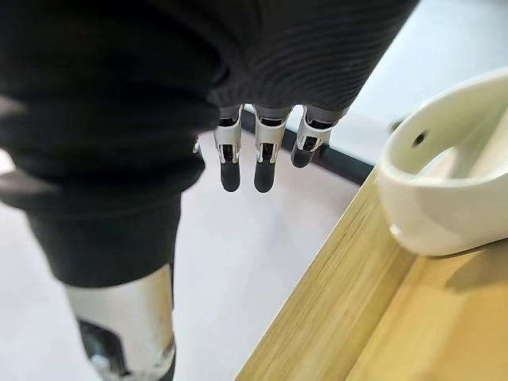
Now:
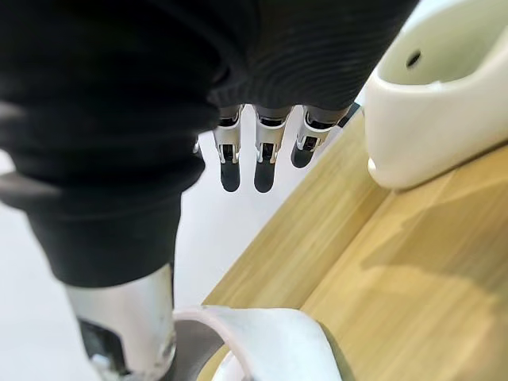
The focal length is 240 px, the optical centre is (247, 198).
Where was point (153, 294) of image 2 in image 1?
on the gripper
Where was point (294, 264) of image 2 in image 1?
[328, 335]
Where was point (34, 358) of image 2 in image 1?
out of view
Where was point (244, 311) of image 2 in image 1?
out of view
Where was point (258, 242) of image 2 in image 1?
[287, 311]
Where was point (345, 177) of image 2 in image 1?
[369, 237]
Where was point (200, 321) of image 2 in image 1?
out of view
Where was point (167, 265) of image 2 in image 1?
on the gripper
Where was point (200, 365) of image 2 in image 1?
out of view
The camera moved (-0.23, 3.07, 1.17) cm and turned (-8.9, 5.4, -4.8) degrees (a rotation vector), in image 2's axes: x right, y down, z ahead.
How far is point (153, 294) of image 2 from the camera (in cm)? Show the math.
Match in image 1: it moves with the camera, so can't triangulate
Depth by eye: about 6.1 cm
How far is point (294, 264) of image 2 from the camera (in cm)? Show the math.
Match in image 1: (328, 335)
Lens distortion: small
Corrected for the turn = (328, 335) rotated by (8.9, -5.4, 4.8) degrees = (290, 291)
Shift in y = 291 - 264 = 27 px
Pixels from centre = 291 - 198 = 93 px
Depth = (focal length * move down - pixels from centre * move ahead) / shift = (240 * 3.07 - 93 * 1.17) / 27 = (736.8 - 108.81) / 27 = 627.99 / 27 = 23.3 cm
